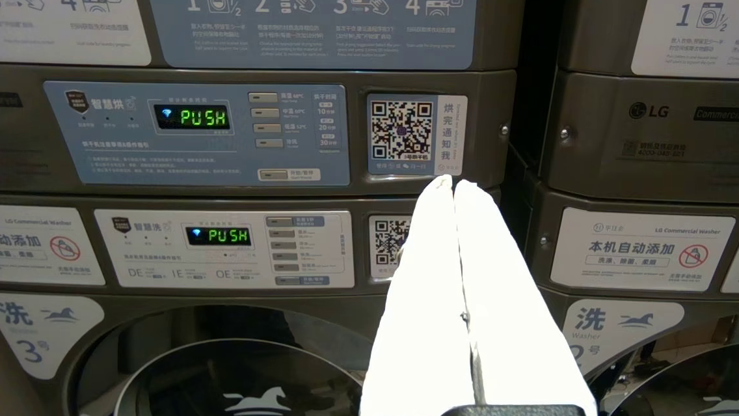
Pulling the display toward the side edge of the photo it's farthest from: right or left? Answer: right
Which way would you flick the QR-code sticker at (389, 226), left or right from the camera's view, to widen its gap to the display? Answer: right
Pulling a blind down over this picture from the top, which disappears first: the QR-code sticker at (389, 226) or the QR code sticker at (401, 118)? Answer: the QR code sticker
